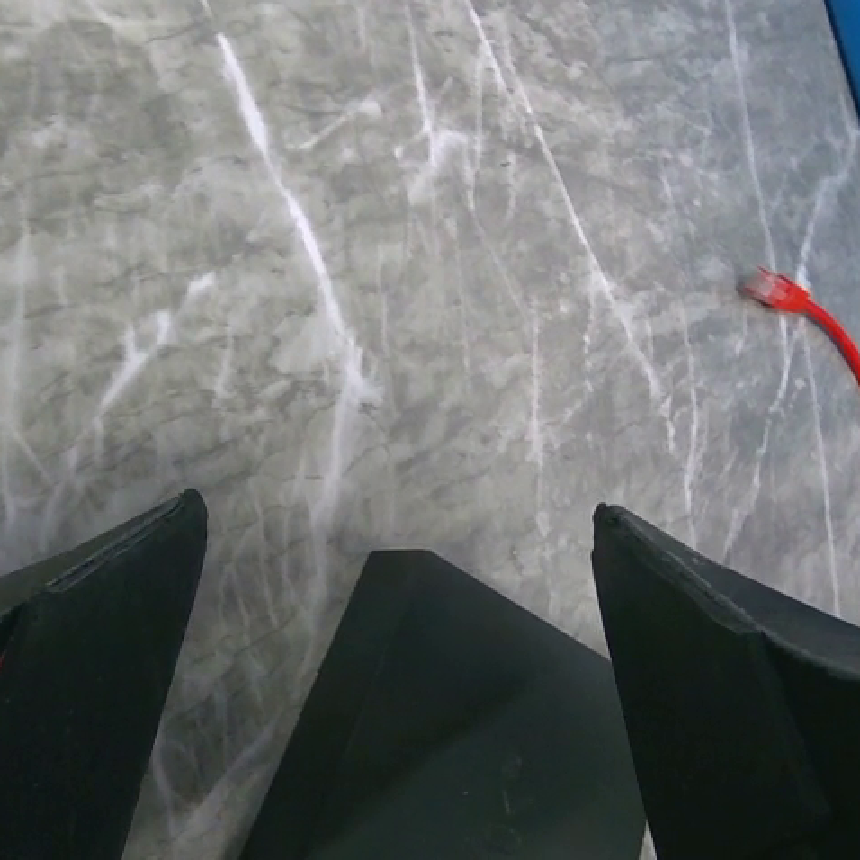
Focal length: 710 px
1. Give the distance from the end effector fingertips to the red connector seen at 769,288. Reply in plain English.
Distance from the fingertips to the red connector seen at 769,288: 229 mm.
